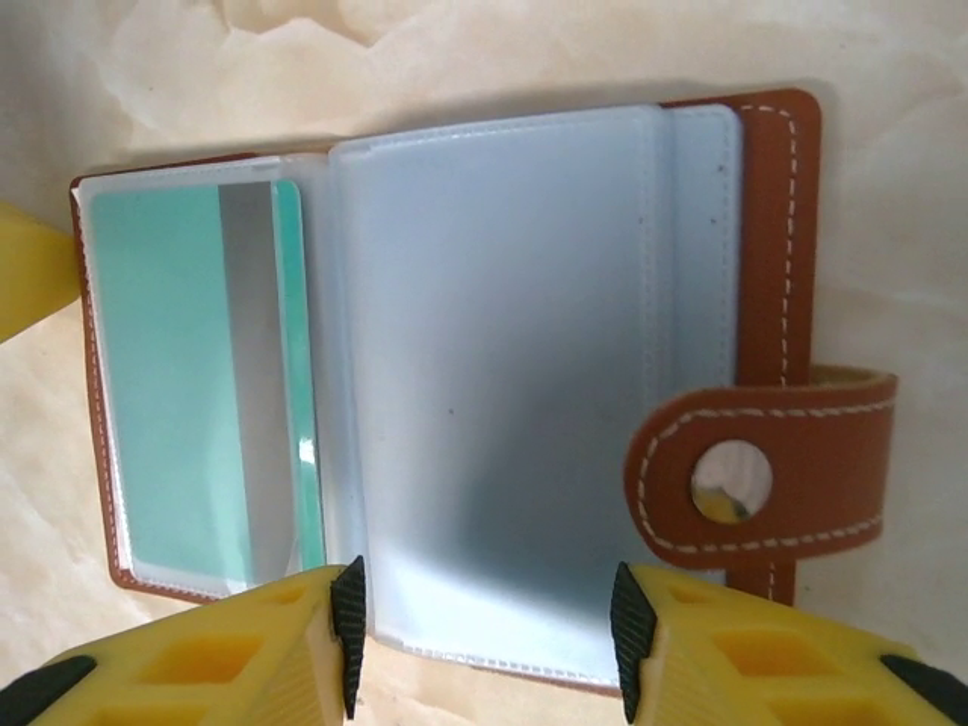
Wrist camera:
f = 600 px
The alignment correction needed for the shiny snap at pixel (x=731, y=481) in the gripper's own frame is three centimetres right and two centimetres up.
For the TCP to aim directly at the teal card at pixel (x=174, y=378), the required in-plane correction is seven centimetres left and one centimetre up.
Using the gripper's own axes, the move from the fingertips to the frosted plastic sleeve at pixel (x=499, y=378) is zero centimetres right, three centimetres up and two centimetres forward.
The shiny snap at pixel (x=731, y=481) is at a depth of eight centimetres.
Along the gripper's pointing direction, the teal card at pixel (x=174, y=378) lies ahead of the fingertips by five centimetres.
